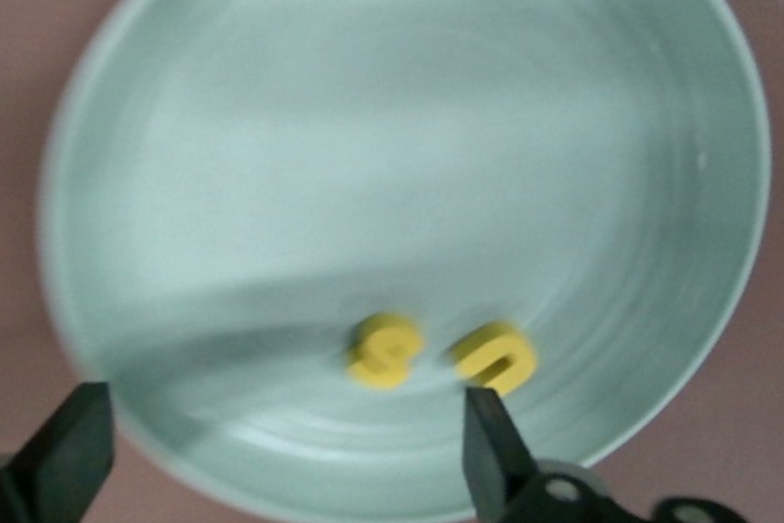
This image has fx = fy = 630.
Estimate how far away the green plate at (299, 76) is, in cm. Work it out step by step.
True size ≈ 19.4 cm
Edges: (61, 335), (746, 45)
Size in the image = √((746 - 61)² + (335 - 45)²) = 744 px
Depth = focal length × true size / size in the image = 630 × 19.4 / 744 = 16.4 cm
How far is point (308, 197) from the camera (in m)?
0.184
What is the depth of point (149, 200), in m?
0.176
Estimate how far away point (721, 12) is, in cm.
15.4
